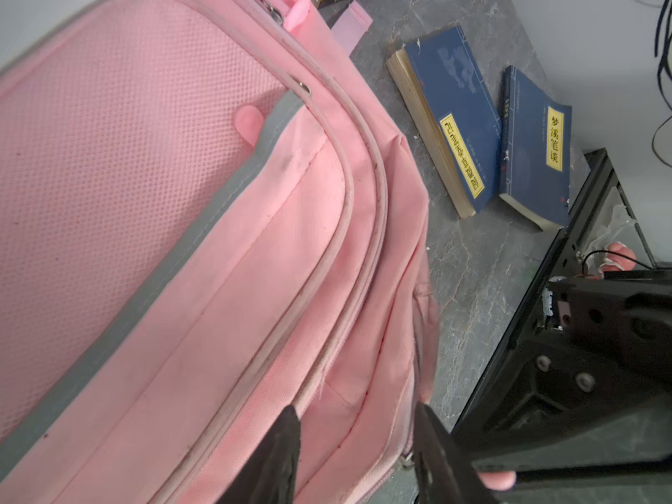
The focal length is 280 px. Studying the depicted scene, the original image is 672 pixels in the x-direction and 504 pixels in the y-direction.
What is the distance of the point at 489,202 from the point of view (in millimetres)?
351

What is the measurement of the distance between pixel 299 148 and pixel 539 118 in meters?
0.42

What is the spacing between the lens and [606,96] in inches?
16.95

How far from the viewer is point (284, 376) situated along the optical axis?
0.443ft

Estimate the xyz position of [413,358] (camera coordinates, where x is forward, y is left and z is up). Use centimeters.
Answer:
(13.0, -3.7, -4.7)

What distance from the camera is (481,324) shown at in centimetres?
33.1

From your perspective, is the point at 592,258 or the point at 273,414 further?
the point at 592,258

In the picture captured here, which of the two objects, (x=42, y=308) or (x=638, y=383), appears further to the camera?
(x=42, y=308)

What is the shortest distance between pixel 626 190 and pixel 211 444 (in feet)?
2.40

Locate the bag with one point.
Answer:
(177, 261)

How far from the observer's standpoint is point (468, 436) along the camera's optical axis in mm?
112

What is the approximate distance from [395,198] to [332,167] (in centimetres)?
3.9

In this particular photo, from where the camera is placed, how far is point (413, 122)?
311 millimetres

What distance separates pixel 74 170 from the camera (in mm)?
135

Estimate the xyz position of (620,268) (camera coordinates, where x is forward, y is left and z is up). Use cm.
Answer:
(40.5, -44.7, -2.4)

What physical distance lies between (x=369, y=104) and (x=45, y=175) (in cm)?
15.8

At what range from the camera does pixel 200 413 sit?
12.8 centimetres
